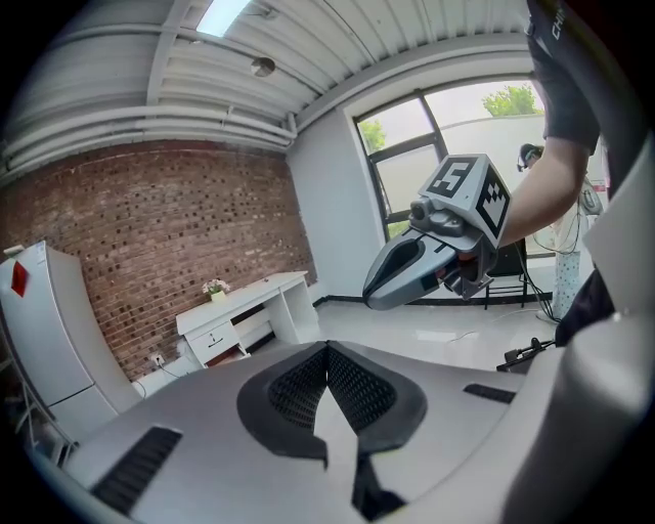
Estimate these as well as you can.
Operator: What distance separates pixel (x=245, y=296) from the camera in meters? Just the number.
Robot: 1.24
Operator: So how far away from us is pixel (x=318, y=190) in this picture in meters? Just the number.
Robot: 2.15
Operator: Out of pixel (x=391, y=217) and pixel (x=335, y=308), which is closer in?
Robot: pixel (x=391, y=217)
Operator: depth check: pixel (x=434, y=305) vs pixel (x=212, y=227), which is farther
Robot: pixel (x=434, y=305)
Operator: What distance separates pixel (x=265, y=282) from the camera in meters? Just the number.
Robot: 1.57
